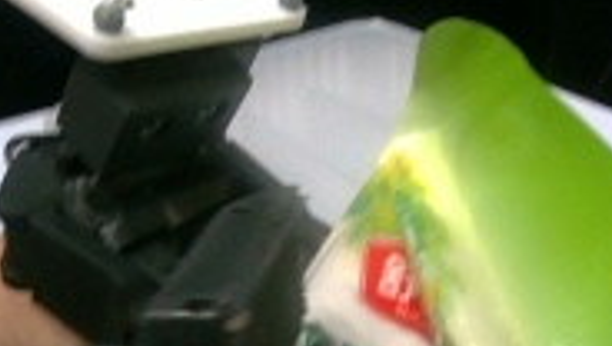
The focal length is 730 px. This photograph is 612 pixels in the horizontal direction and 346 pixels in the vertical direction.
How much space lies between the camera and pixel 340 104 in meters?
0.466

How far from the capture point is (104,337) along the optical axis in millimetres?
185

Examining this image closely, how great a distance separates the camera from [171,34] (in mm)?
176

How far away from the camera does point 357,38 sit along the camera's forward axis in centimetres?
50.3

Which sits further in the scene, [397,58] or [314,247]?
[397,58]

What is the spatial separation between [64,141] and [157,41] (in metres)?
0.045

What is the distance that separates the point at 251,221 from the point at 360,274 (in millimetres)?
75

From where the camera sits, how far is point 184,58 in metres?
0.193

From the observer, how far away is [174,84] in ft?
0.615

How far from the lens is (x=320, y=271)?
0.176 metres

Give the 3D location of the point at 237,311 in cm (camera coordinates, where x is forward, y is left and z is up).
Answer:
(7.0, 0.6, -1.3)

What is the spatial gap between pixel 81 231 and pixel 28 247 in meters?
0.015

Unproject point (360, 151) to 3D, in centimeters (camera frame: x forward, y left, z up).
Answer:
(43.9, -3.5, 1.3)

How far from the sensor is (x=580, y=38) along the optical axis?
63.19 inches

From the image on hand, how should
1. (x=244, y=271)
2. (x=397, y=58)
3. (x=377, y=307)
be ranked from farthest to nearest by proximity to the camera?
(x=397, y=58) > (x=377, y=307) > (x=244, y=271)

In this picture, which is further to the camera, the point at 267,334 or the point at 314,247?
the point at 314,247

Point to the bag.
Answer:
(520, 314)

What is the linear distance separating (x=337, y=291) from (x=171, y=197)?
61 millimetres
